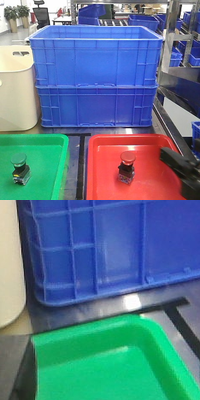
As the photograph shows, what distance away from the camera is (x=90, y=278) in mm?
537

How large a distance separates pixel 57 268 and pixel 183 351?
17.9 centimetres

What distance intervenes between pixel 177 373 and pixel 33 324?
0.195 meters

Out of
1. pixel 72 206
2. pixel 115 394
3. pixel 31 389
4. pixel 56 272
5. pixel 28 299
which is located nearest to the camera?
pixel 31 389

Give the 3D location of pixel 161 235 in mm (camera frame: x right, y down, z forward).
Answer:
(79, -82, 533)

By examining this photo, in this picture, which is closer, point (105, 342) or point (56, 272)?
point (105, 342)

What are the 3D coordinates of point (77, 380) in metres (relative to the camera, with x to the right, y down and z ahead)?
(-0.023, 0.083, 0.453)

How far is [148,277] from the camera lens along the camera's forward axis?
0.567m

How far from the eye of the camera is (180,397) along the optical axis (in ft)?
1.326

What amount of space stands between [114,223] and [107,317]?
0.119 metres

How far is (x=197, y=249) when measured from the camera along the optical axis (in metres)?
0.563

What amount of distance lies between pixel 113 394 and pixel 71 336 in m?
0.076

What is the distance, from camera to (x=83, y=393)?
440 mm

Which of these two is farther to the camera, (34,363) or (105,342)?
(105,342)

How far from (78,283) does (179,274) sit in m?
0.144

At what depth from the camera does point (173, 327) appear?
51.2 cm

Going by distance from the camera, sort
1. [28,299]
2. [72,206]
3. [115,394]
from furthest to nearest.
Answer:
1. [28,299]
2. [72,206]
3. [115,394]

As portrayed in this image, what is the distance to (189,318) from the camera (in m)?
0.522

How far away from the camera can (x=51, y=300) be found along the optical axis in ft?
1.781

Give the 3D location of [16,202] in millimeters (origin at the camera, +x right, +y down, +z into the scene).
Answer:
(-98, -114, 490)

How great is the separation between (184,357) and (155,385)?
0.054 m

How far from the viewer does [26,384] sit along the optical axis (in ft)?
0.355
